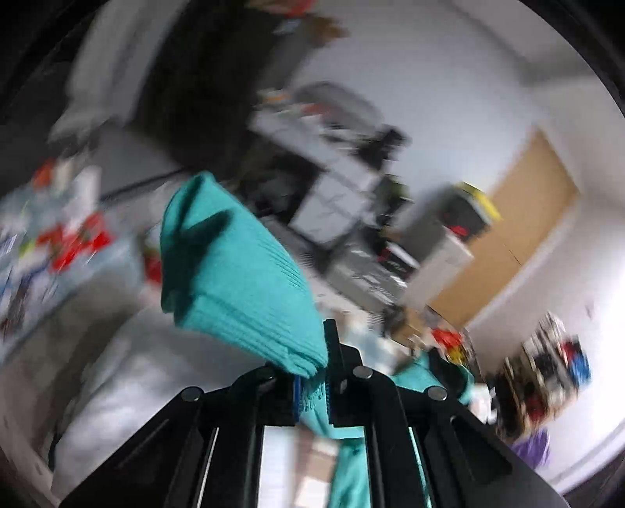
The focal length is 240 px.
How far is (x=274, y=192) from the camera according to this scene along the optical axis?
1594mm

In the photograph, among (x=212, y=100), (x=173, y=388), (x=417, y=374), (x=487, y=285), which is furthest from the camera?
(x=487, y=285)

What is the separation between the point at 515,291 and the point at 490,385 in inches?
41.37

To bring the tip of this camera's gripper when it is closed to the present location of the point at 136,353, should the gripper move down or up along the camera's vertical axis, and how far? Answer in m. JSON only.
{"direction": "down", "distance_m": 0.090}

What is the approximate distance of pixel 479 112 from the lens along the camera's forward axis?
4.193 feet

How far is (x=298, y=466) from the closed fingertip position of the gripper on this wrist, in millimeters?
313

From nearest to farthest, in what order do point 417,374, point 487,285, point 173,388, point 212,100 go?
point 173,388 → point 417,374 → point 212,100 → point 487,285

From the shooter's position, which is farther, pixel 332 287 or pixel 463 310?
pixel 463 310

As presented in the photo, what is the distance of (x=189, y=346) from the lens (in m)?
0.330

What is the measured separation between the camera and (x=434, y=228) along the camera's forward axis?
1.583m

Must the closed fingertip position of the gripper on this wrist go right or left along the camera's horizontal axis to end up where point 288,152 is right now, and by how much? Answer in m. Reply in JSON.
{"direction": "left", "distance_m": 0.147}

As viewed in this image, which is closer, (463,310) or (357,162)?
(357,162)

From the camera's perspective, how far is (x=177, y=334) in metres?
0.329

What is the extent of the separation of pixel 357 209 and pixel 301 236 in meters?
0.419

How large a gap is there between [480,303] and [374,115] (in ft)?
6.623

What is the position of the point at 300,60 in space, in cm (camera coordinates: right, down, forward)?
(-8.5, -152.1, 127.8)

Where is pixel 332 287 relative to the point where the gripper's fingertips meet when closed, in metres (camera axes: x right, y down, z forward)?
(0.128, 0.089, 1.336)

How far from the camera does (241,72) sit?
1.146 metres

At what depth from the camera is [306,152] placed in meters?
1.354

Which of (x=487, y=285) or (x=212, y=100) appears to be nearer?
(x=212, y=100)

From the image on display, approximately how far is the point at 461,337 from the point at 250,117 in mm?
2560

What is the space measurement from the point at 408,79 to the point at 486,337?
7.914 ft

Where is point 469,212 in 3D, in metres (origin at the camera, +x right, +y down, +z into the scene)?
(1.056, -0.367, 1.331)

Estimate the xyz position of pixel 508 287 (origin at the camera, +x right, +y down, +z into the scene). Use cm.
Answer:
(199.4, 20.5, 183.4)

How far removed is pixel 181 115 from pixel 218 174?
627 millimetres

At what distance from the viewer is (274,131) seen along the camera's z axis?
131.5 cm

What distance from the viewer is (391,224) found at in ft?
5.583
